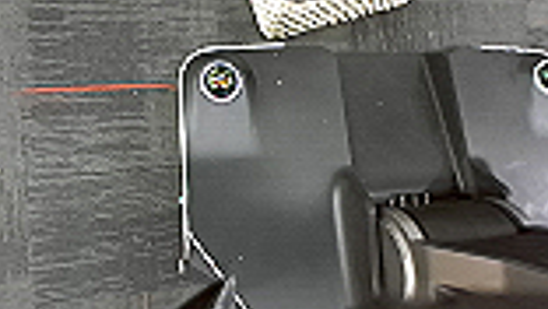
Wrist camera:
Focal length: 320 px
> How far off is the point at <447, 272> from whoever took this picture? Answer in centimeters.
Depth: 30.3 cm.
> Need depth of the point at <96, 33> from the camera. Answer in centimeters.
The depth is 63.8 cm.
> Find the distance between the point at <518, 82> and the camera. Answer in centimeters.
That's 52.0 cm.
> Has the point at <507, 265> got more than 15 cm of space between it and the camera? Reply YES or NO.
YES
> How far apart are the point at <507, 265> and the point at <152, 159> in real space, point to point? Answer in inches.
23.4 in or so.
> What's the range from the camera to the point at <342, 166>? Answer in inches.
Its depth is about 17.0 in.
